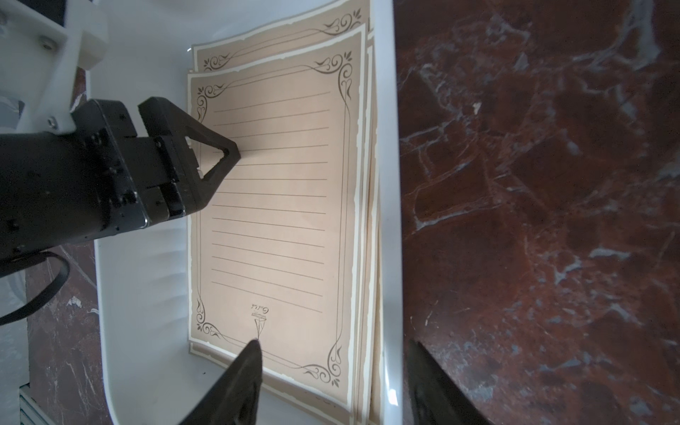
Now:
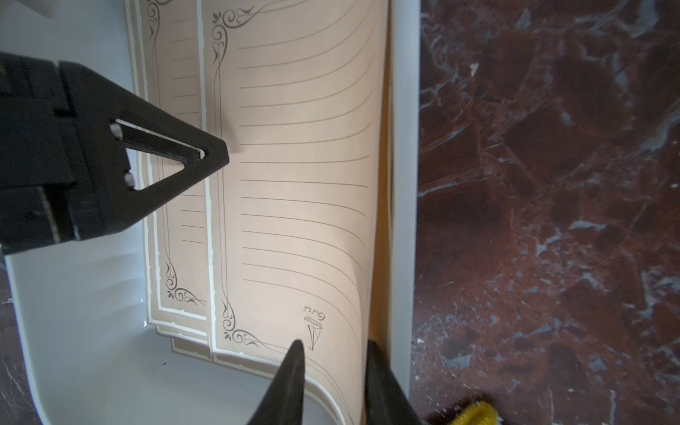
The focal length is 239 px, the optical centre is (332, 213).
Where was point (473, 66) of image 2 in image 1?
[476, 105]
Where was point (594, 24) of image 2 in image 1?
[592, 61]
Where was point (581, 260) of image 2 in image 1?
[607, 290]
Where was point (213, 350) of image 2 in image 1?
hidden
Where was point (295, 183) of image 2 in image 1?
[318, 213]
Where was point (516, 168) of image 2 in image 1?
[526, 197]
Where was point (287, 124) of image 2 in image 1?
[311, 162]
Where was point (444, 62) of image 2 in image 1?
[448, 103]
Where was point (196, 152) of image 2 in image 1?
moved
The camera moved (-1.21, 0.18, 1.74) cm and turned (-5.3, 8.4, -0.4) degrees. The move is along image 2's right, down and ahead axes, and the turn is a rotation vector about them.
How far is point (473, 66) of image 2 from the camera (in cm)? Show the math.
Same point in image 1: (476, 105)
Lens distortion: small, but non-square pixels can throw off triangulation
Estimated depth ~ 13.3 cm
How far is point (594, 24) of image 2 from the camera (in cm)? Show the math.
Same point in image 1: (592, 61)
Lens distortion: small, but non-square pixels can throw off triangulation
Estimated depth ~ 11.7 cm
